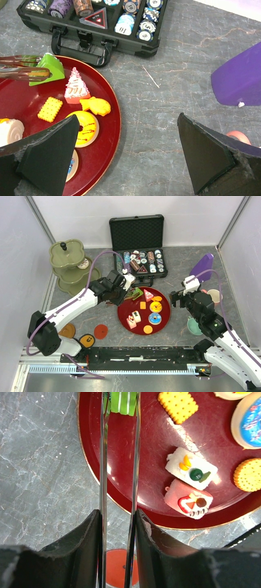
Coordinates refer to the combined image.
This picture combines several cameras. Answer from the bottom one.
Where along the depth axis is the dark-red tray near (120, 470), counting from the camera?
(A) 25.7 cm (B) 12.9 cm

(A) 25.7 cm

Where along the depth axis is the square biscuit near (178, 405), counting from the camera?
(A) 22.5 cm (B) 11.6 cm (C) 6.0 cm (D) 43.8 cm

(A) 22.5 cm

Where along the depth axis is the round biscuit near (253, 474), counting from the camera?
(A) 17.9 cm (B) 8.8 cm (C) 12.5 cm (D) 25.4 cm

(D) 25.4 cm

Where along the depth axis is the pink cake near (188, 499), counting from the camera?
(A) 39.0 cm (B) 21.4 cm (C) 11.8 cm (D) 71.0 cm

(B) 21.4 cm

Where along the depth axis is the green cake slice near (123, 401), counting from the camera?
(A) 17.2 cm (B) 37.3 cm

(A) 17.2 cm

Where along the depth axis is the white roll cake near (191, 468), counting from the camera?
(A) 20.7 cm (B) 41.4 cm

(A) 20.7 cm

